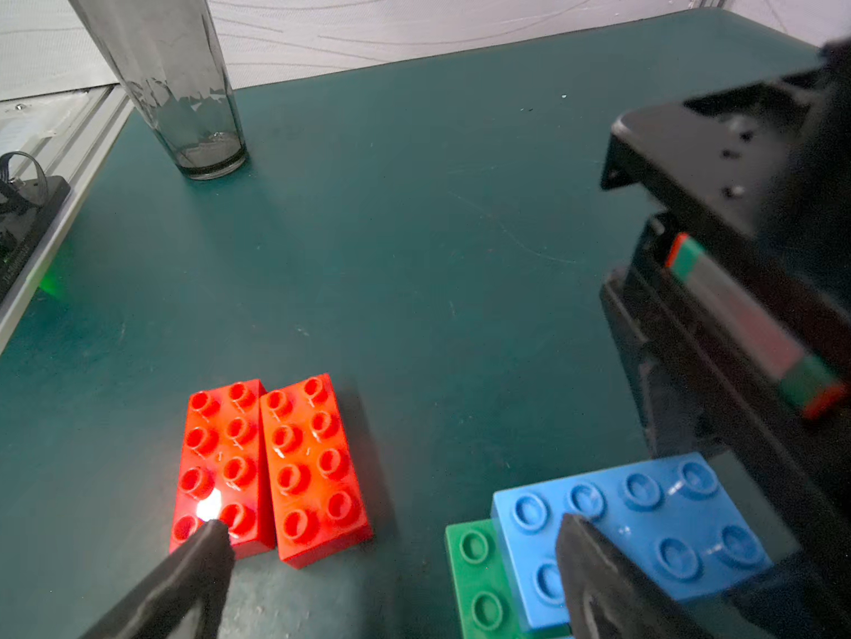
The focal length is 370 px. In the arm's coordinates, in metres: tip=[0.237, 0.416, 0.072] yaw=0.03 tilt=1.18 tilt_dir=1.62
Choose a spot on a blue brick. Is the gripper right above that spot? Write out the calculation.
Blue brick: at (651, 521)
Spot straight below the gripper: (388, 589)
Offset right in the image ≈ 0.076 m
Offset up in the image ≈ 0.008 m
Image right, in the arm's axes = (cos(yaw), sin(yaw)) = (cos(0.03), sin(0.03)) = (1.000, 0.030)
Image up, in the arm's axes = (-sin(yaw), cos(yaw)) = (-0.030, 1.000)
Move = offset right * image right + offset up * image up = 0.076 * (1.000, 0.030) + 0.008 * (-0.030, 1.000) = (0.076, 0.010) m
Target = tip + move = (0.237, 0.416) + (0.076, 0.010) = (0.313, 0.426) m
Length of the move = sqrt(0.076^2 + 0.010^2) = 0.077 m
Lined up (within 0.02 m)? 0.077 >= 0.02, so no
